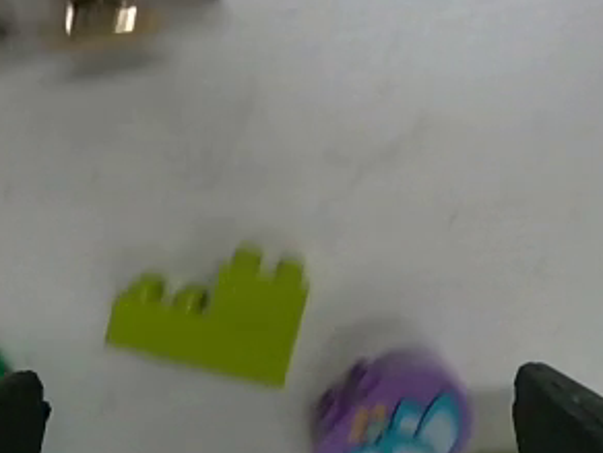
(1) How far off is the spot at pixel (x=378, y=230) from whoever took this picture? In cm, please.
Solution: 30.6 centimetres
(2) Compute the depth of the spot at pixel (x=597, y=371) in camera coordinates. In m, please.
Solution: 0.310 metres
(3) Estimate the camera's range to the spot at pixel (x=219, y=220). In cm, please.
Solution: 30.5 centimetres
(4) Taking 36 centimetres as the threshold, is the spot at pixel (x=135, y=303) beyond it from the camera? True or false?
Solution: False
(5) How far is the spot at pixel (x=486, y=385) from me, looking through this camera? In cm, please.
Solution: 31.0 centimetres
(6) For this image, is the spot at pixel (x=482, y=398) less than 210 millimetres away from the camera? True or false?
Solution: False
